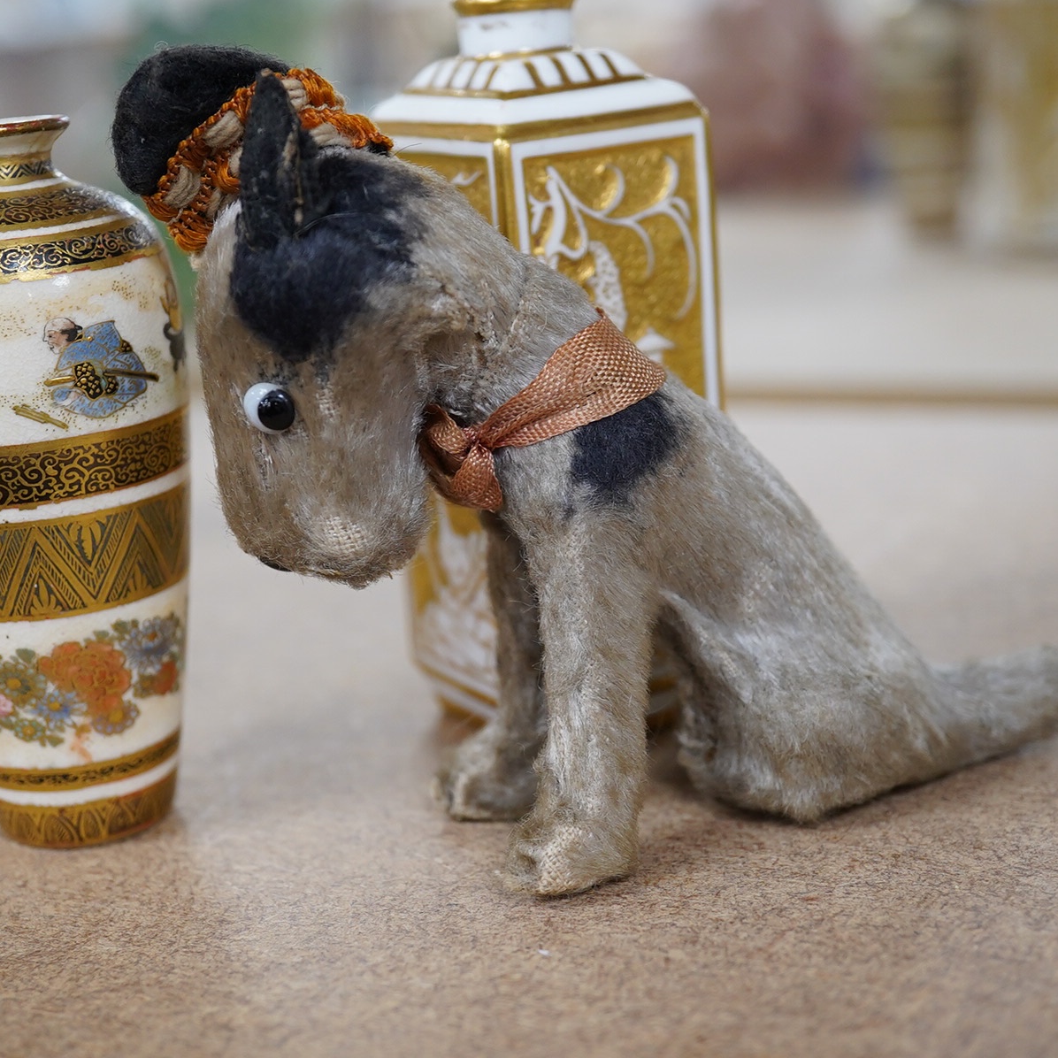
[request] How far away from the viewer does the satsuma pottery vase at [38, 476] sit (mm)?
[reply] It's roughly 394 mm from the lens.
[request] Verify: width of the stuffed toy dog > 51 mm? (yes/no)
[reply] yes
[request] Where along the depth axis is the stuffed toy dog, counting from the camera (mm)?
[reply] Looks like 380 mm.
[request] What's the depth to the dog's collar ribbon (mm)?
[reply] The depth is 379 mm.
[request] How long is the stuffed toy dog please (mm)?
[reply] About 162 mm.
